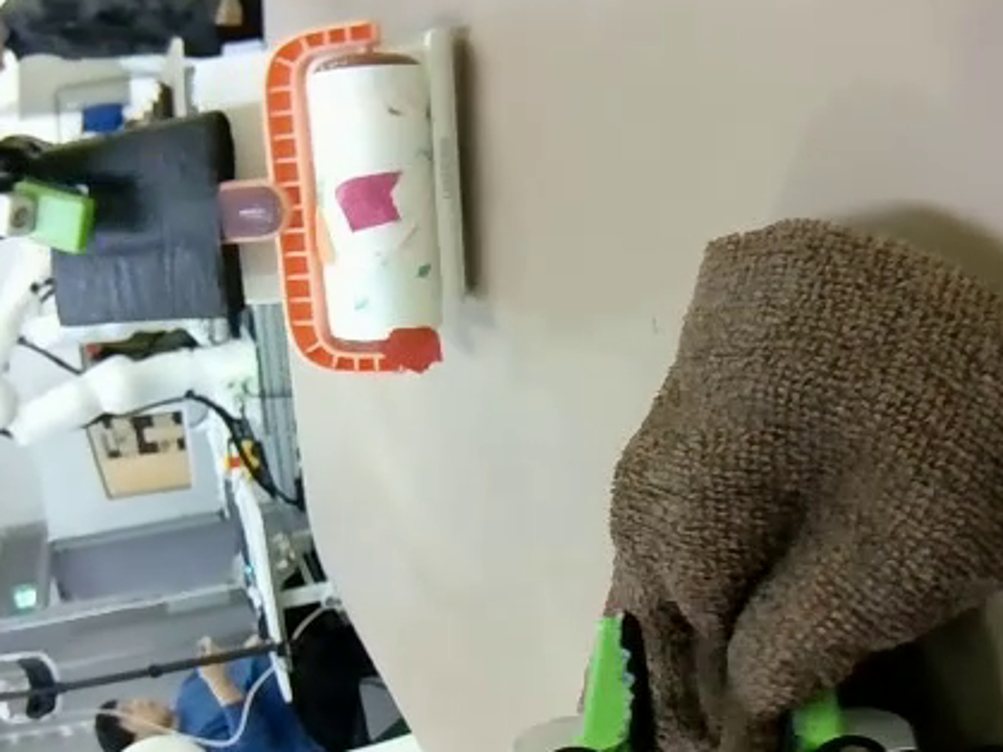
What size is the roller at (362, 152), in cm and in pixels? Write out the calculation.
True size ≈ 13.0 cm
Endpoints: (356, 24), (373, 371)
Size in pixels = sqrt((373 - 356)^2 + (371 - 24)^2) = 347 px
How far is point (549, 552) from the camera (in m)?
0.313
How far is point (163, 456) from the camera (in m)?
2.837
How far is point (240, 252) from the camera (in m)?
0.322
